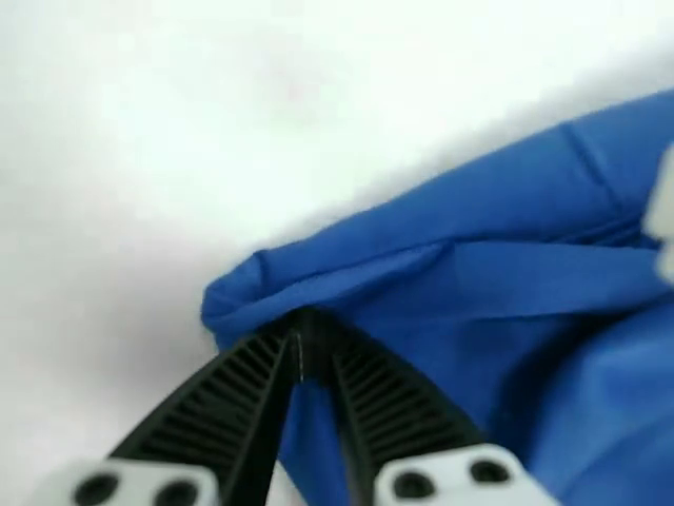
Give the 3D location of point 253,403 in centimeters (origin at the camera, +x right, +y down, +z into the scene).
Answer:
(-1.6, 3.0, 9.4)

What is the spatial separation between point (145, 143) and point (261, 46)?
3.3cm

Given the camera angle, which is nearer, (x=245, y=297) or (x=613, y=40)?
(x=613, y=40)

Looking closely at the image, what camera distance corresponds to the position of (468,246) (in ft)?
0.385

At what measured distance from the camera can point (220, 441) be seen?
84 mm

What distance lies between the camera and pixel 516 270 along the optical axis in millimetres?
120

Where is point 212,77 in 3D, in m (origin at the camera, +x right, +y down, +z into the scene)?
(-0.026, -0.037, 0.100)

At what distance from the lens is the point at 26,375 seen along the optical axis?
0.415 ft

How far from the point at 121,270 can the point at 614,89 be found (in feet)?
0.388

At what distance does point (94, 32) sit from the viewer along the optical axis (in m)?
0.097

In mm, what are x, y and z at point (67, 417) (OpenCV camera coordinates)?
(-74, 45, 131)

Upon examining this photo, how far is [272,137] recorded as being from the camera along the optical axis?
4.12 inches

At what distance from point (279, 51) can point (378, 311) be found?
0.068 m

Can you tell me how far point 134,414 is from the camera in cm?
13.2

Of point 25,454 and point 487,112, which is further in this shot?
point 25,454

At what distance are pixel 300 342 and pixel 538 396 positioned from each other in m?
0.070

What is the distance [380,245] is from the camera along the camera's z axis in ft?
0.380

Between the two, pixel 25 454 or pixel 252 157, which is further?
pixel 25 454

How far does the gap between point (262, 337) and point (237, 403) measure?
0.022 metres

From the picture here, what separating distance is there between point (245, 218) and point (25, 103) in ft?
0.171

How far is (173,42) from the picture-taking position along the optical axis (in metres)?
0.098
